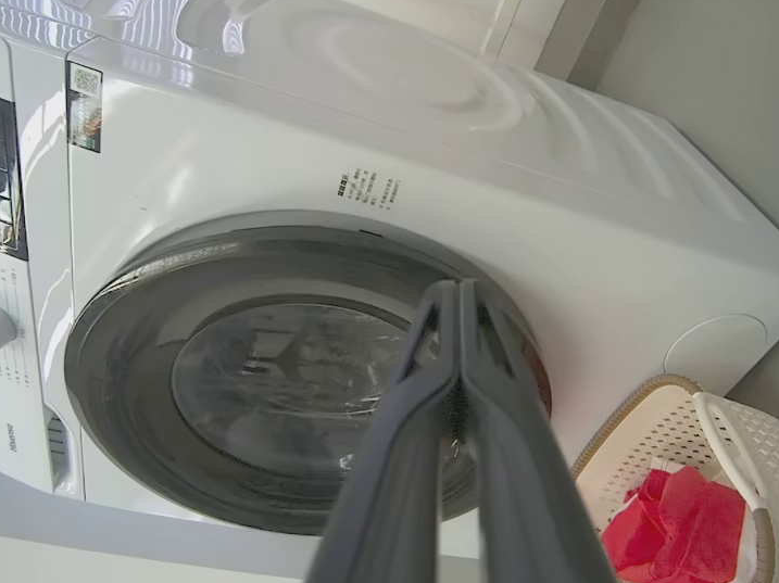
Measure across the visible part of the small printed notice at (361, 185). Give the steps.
True size ≈ 4.9 cm
Endpoints: (339, 178), (397, 198)
Apparent size = √((397 - 339)² + (198 - 178)²) = 61 px
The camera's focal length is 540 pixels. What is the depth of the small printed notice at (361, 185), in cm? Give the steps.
Depth = focal length × true size / apparent size = 540 × 4.9 / 61 = 43.4 cm
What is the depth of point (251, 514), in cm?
64.0
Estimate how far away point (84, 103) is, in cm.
39.2
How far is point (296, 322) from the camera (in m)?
0.517
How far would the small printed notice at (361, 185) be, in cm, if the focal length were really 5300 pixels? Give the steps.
Depth = focal length × true size / apparent size = 5300 × 4.9 / 61 = 425.7 cm
